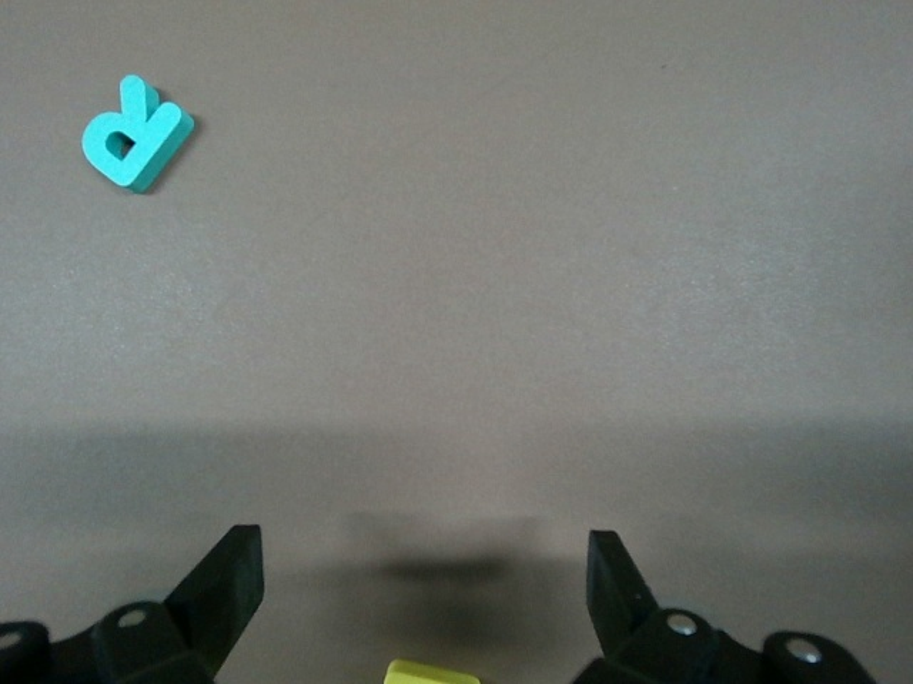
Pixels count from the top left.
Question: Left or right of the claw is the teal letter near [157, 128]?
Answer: left

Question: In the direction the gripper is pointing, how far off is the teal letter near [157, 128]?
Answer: approximately 3.4 cm

